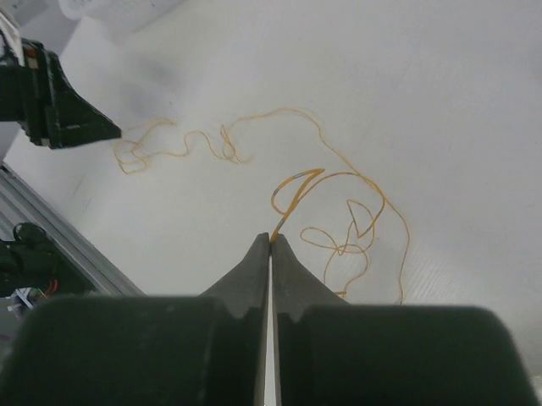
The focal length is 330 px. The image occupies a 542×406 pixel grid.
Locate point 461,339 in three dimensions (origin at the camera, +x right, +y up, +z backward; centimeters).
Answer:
(1.8, -1.3, -3.2)

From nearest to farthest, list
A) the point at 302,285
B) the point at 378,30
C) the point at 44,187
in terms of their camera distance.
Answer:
the point at 302,285
the point at 378,30
the point at 44,187

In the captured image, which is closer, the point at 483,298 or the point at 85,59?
the point at 483,298

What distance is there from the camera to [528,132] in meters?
0.36

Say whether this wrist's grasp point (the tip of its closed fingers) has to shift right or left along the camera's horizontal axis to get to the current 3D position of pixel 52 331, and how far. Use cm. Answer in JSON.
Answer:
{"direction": "left", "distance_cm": 2.0}

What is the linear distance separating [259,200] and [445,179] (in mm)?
234

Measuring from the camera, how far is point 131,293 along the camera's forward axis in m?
0.51

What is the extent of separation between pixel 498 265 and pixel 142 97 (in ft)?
1.85

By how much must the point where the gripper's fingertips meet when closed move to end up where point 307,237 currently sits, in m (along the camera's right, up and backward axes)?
(0.048, -0.021, -0.281)

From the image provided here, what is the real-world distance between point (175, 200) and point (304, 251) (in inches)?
8.45

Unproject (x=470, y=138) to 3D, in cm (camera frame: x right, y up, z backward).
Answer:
(23.3, 8.1, -38.4)

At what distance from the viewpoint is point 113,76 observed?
1.913ft

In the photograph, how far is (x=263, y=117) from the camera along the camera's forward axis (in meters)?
0.47

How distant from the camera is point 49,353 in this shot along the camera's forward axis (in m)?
0.03

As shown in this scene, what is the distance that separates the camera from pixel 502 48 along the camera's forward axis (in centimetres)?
38.6

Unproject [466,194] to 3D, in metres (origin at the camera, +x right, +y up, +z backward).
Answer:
(0.223, 0.014, -0.377)

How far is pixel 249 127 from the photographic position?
48.0cm

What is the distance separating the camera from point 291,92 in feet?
1.53

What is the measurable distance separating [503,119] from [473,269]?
0.575 ft

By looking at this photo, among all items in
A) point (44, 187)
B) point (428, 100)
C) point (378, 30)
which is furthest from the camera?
point (44, 187)

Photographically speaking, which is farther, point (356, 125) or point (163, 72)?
point (163, 72)

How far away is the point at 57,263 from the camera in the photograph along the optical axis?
1.802ft

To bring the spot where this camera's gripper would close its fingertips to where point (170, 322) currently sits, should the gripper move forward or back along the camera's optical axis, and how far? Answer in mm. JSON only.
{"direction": "back", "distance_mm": 116}

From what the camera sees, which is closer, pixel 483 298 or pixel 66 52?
pixel 483 298

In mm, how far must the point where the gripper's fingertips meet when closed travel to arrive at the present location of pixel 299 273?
53

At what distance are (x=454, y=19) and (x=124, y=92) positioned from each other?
51.0 cm

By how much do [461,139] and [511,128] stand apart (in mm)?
52
